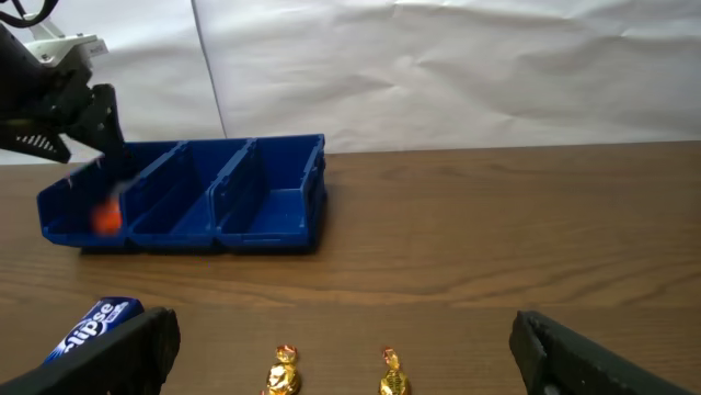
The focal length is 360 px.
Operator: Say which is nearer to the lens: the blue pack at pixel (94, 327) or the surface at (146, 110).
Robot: The blue pack at pixel (94, 327)
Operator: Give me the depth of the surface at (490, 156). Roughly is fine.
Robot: 56 centimeters
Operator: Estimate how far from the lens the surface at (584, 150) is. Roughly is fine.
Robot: 55 centimeters
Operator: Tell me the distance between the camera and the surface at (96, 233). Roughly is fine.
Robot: 42 centimeters
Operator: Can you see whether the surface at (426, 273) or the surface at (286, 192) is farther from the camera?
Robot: The surface at (286, 192)
